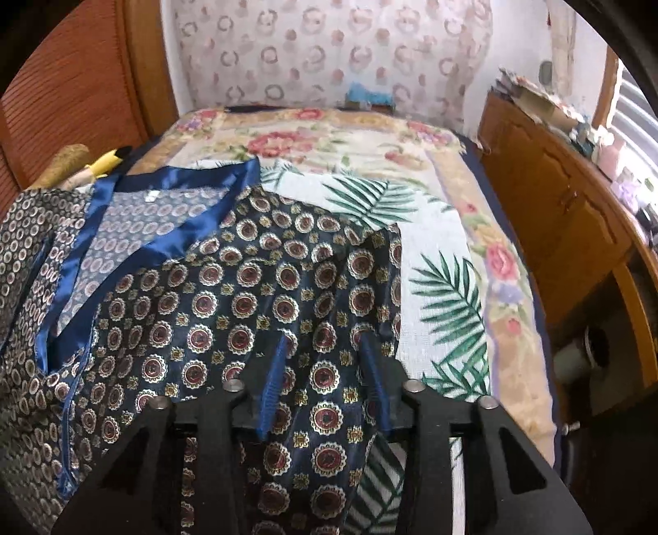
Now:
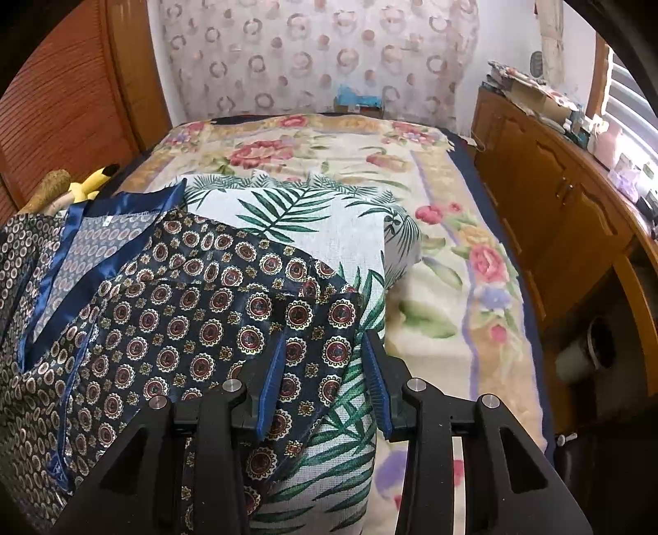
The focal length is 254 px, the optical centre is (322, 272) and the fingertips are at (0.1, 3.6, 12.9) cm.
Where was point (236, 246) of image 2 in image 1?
[344, 230]
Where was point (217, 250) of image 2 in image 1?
[324, 232]
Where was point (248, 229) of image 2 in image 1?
[345, 214]
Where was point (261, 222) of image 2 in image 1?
[355, 208]
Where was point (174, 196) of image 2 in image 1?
[251, 173]
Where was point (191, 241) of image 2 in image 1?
[282, 222]
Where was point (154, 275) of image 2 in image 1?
[242, 254]
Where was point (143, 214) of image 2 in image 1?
[204, 190]
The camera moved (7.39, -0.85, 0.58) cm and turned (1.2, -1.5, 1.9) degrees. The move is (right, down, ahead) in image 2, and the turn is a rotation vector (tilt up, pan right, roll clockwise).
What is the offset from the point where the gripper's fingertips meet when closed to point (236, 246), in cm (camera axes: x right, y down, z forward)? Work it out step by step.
Match in image 1: (344, 230)
Lens distortion: small
Corrected for the turn = (344, 230) rotated by (-1.2, 1.5, -1.9) degrees = (349, 235)
Shift in x = 349 - 236 = 113 px
Pixels from centre = 349 - 322 = 27 px
Depth = (focal length * move right - pixels from centre * move ahead) / shift = (254 * 7.39 - 27 * 0.58) / 113 = (1877.06 - 15.66) / 113 = 1861.4 / 113 = 16.5 cm
Right of the camera ≈ -5.8 cm
Down from the camera ≈ -1.8 cm
From the fingertips = (right, down, depth) - fingertips = (-5.8, -1.8, 16.5) - (0.1, 3.6, 12.9) = (-5.9, -5.4, 3.6) cm
If I closed now, would that point be between the fingertips? no
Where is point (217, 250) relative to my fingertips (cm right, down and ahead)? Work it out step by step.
Match in image 1: (324, 232)
Lens distortion: small
Corrected for the turn = (324, 232) rotated by (-1.2, 1.5, -1.9) degrees = (329, 237)
Shift in x = 329 - 217 = 112 px
Pixels from centre = 329 - 322 = 7 px
Depth = (focal length * move right - pixels from centre * move ahead) / shift = (254 * 7.39 - 7 * 0.58) / 112 = (1877.06 - 4.06) / 112 = 1873 / 112 = 16.7 cm
Right of the camera ≈ -7.4 cm
Down from the camera ≈ -1.6 cm
From the fingertips = (right, down, depth) - fingertips = (-7.4, -1.6, 16.7) - (0.1, 3.6, 12.9) = (-7.5, -5.2, 3.8) cm
If I closed now, would that point be between the fingertips? no
